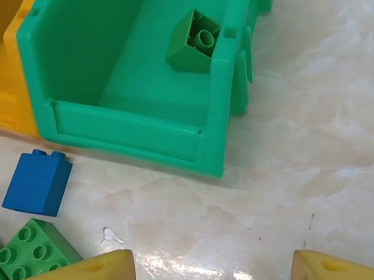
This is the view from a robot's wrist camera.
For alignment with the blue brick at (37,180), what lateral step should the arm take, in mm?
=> Approximately 115 mm to the left.
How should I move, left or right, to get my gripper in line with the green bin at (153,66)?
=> Should be left.
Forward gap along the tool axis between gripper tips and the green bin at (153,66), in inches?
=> 7.1 in ahead.
